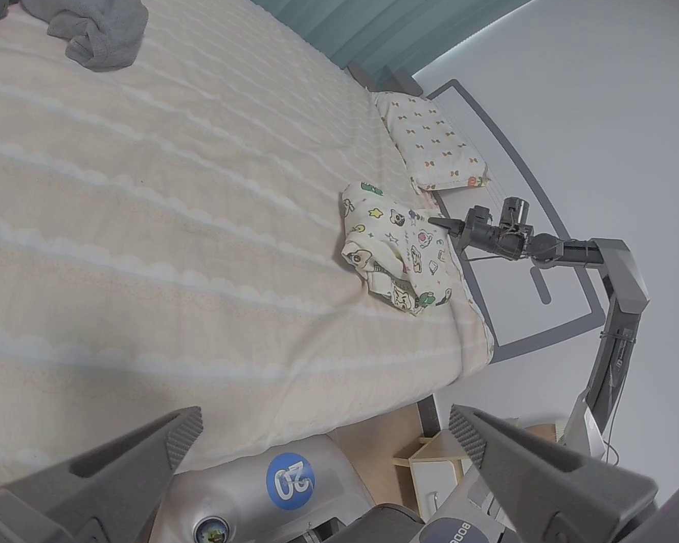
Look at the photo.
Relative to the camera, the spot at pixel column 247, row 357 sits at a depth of 226 millimetres.
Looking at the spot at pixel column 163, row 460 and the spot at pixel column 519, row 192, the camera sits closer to the spot at pixel column 163, row 460.
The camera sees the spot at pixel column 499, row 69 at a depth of 1152 millimetres.
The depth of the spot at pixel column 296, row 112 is 524 millimetres.
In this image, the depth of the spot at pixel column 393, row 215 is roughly 442 millimetres.
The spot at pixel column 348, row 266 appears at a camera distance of 421 millimetres.
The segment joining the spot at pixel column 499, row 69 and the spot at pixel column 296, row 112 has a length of 1426 millimetres.
